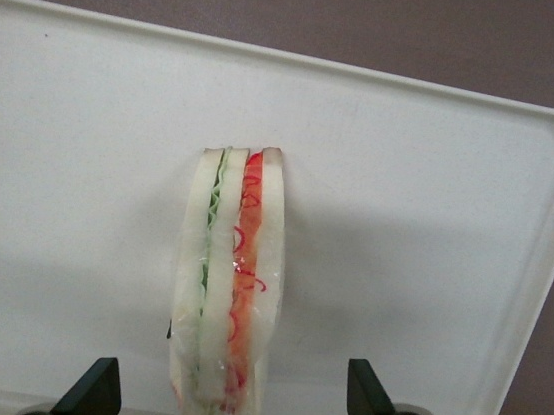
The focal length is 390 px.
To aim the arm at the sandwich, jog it 3 mm to the left and 25 mm up.
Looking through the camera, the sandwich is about 177 mm away.
